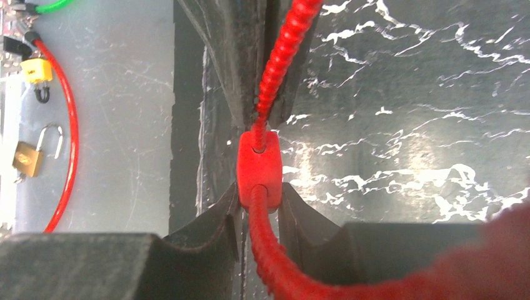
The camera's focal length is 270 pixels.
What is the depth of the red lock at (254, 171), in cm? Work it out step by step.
Physical size ~ 1.9 cm
Endpoints: (236, 171), (282, 171)
Apparent size = 282 - 236 = 46 px
Distance from the camera = focal length * physical size / apparent size = 270 * 1.9 / 46 = 11.2 cm
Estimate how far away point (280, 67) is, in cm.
6.7
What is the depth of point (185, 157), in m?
0.388
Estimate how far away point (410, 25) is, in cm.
28.9
